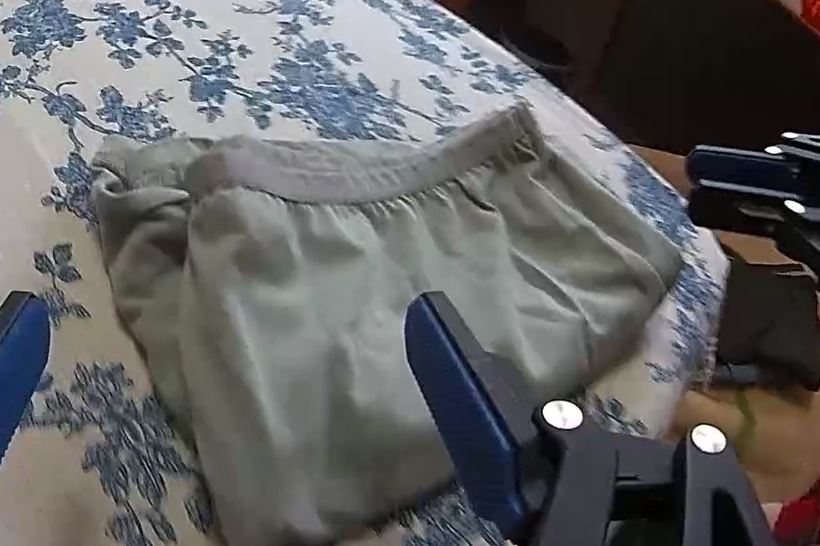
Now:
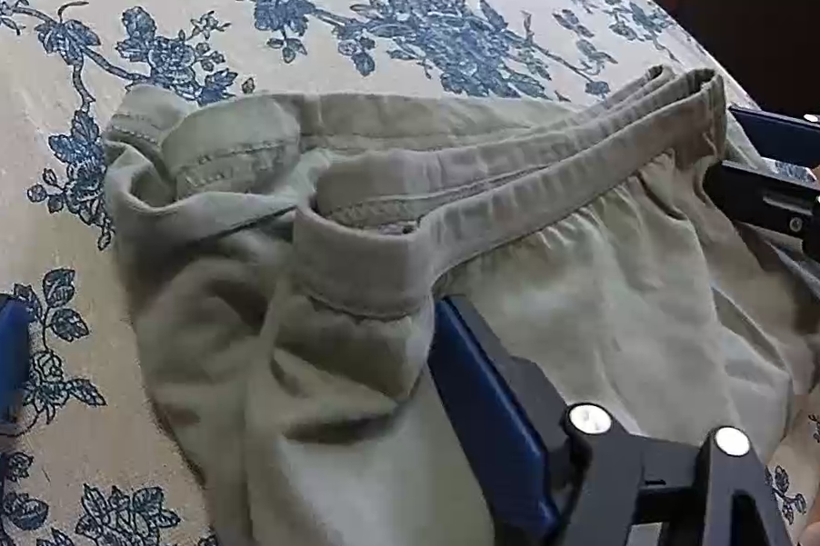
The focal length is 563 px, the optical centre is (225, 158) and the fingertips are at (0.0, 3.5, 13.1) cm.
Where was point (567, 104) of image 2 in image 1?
[414, 143]
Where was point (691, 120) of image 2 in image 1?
[500, 138]
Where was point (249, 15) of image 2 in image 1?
[186, 91]
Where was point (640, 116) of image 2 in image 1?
[457, 143]
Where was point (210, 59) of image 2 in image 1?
[158, 120]
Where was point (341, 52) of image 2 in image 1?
[247, 114]
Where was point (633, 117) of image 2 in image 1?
[453, 144]
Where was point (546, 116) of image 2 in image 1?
[392, 151]
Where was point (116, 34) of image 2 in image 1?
[97, 104]
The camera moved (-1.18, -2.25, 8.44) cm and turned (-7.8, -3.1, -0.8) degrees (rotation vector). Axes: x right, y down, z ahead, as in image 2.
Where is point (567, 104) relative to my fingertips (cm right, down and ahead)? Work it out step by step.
Same point in image 1: (414, 143)
Lens distortion: too large to triangulate
Depth ~ 16.7 cm
Right of the camera ~ 11.8 cm
Down from the camera ~ -1.9 cm
Offset = (right, down, depth) - fingertips = (11.8, -1.9, 16.7) - (0.0, 3.5, 13.1) = (11.8, -5.4, 3.6) cm
Would the fingertips close on that exact spot? no
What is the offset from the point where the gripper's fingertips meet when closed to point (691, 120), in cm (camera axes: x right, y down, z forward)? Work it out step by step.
Same point in image 1: (500, 138)
Lens distortion: too large to triangulate
Depth ~ 13.7 cm
Right of the camera ~ 15.3 cm
Down from the camera ~ -1.3 cm
Offset = (right, down, depth) - fingertips = (15.3, -1.3, 13.7) - (0.0, 3.5, 13.1) = (15.3, -4.8, 0.6) cm
Would the fingertips close on that exact spot? no
